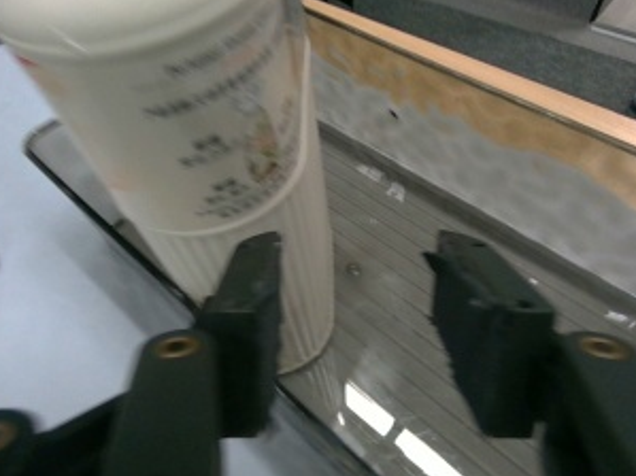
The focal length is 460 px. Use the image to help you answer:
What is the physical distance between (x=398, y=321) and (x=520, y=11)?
155.2 centimetres

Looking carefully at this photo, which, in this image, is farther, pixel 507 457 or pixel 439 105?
pixel 439 105

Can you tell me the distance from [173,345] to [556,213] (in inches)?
7.93

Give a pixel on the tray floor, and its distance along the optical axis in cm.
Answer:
[396, 256], 24.2 cm

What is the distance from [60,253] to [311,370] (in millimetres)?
164

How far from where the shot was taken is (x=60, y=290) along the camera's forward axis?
0.251 m

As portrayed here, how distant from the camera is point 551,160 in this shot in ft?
0.650

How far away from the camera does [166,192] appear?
0.121m

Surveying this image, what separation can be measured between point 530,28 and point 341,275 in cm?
146.2

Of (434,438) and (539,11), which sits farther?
(539,11)

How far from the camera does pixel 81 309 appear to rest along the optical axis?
0.798 ft

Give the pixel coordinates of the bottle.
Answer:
(188,124)

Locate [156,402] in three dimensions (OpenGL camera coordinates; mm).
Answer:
(-21, -21, -59)

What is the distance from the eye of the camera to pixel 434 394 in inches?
7.87

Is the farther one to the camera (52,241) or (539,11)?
(539,11)

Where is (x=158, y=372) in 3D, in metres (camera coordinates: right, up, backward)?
(-0.022, -0.019, -0.064)

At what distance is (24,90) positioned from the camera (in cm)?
36.2

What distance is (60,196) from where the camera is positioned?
293 millimetres

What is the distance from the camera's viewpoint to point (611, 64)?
126.1 centimetres
